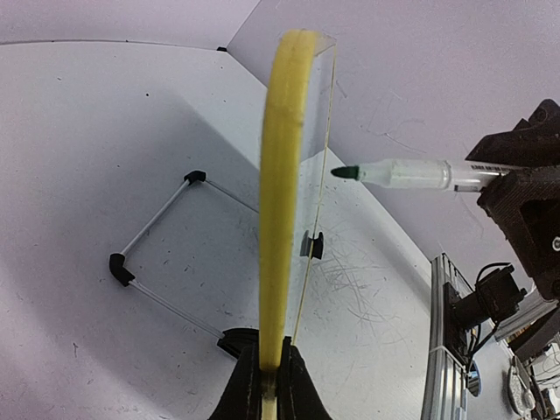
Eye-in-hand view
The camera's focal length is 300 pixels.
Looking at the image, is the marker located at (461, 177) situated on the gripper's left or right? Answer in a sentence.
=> Relative to my fingers, the marker located at (461, 177) is on my right.
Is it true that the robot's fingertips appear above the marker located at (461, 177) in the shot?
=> No.
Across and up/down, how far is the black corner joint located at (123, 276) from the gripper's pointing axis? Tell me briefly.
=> Move the gripper 10.8 cm left and 4.2 cm down.
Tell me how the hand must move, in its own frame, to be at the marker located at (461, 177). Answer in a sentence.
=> It's 5.7 cm right, 6.1 cm up and 1.2 cm forward in the gripper's frame.
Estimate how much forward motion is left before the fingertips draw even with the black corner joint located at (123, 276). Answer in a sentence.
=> The gripper's remaining advance to be level with the black corner joint located at (123, 276) is 8.9 cm.
